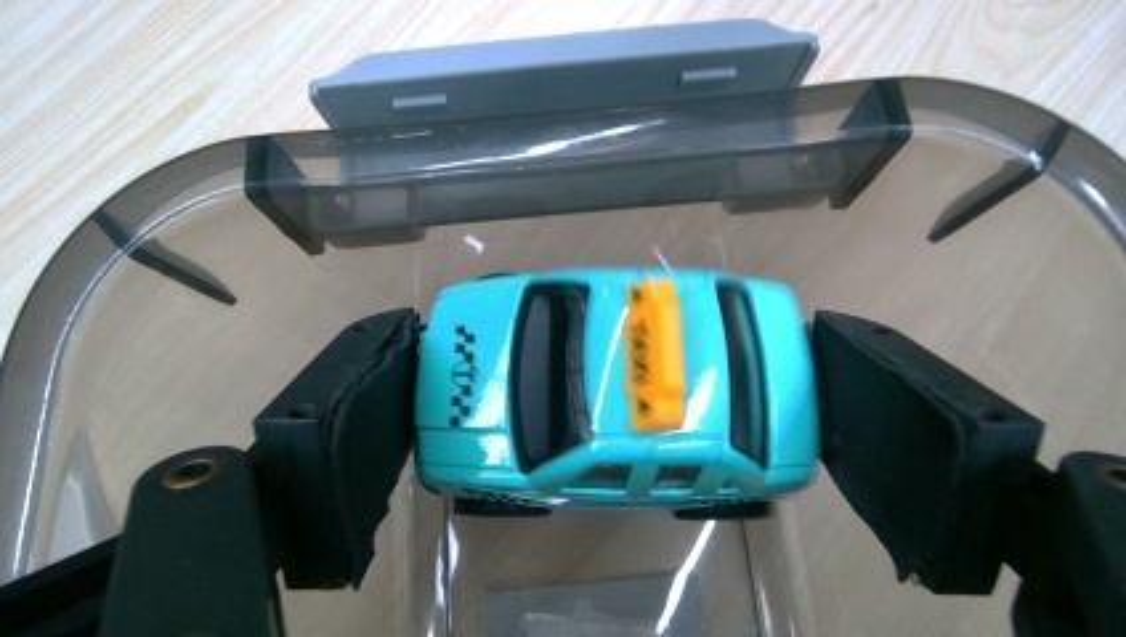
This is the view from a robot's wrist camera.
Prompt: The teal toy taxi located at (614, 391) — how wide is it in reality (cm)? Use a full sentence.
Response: The span of the teal toy taxi located at (614, 391) from edge to edge is 3.6 cm.

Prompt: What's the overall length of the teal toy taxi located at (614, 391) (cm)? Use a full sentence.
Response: The real-world length of the teal toy taxi located at (614, 391) comes to approximately 6.1 cm.

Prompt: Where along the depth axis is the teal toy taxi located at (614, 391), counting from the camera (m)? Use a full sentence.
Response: In this image, the depth of the teal toy taxi located at (614, 391) is roughly 0.081 m.

